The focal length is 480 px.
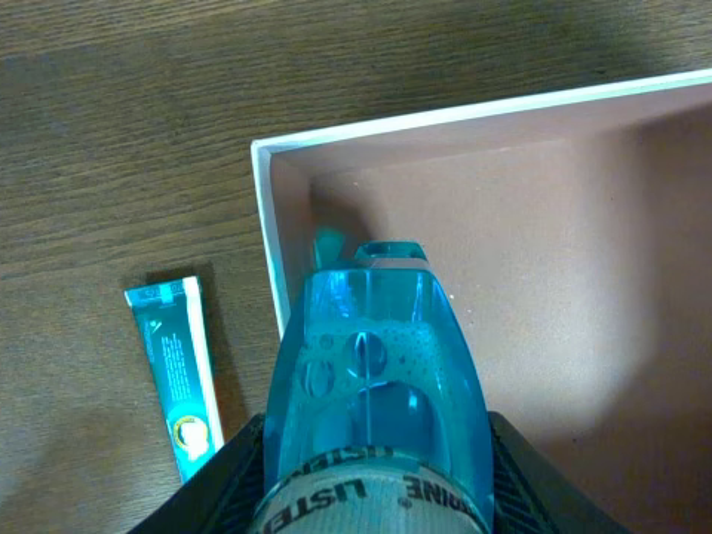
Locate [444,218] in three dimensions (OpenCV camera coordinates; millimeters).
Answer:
(41, -22, 221)

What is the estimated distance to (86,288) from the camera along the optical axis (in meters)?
0.24

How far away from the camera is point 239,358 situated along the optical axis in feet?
0.77

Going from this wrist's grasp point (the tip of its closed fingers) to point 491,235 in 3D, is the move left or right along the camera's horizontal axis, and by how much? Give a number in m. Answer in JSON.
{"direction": "right", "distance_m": 0.058}

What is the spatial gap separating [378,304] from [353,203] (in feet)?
0.49

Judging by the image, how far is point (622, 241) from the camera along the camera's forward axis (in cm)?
21.5

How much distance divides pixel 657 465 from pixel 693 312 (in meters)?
0.07

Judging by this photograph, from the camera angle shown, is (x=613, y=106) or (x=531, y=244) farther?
(x=531, y=244)

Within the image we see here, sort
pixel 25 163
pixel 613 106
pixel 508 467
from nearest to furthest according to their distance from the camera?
pixel 508 467, pixel 613 106, pixel 25 163

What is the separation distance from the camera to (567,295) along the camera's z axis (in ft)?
0.72

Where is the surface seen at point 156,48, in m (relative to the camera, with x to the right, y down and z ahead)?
(-0.091, -0.101, 0.226)

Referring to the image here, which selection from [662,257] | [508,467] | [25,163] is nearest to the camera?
[508,467]

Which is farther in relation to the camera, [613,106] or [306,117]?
[306,117]

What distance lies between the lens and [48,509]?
248mm

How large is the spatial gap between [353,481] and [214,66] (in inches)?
8.27

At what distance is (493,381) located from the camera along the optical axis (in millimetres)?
225

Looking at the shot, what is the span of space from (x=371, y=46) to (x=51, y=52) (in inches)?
5.85

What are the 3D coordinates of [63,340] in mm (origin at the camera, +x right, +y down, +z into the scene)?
(-142, 36, 240)

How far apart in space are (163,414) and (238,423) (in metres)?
0.03

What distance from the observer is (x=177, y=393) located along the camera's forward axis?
0.727 feet

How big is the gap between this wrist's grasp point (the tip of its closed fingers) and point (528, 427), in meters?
0.16

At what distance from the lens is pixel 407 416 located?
0.07 meters

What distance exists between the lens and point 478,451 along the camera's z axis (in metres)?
0.07

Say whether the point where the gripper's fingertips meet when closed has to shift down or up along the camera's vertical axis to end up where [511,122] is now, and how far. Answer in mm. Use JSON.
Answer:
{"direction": "up", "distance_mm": 80}

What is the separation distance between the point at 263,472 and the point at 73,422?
0.695 feet

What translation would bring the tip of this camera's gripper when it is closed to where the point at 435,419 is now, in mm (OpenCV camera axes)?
(8, -11, -23)
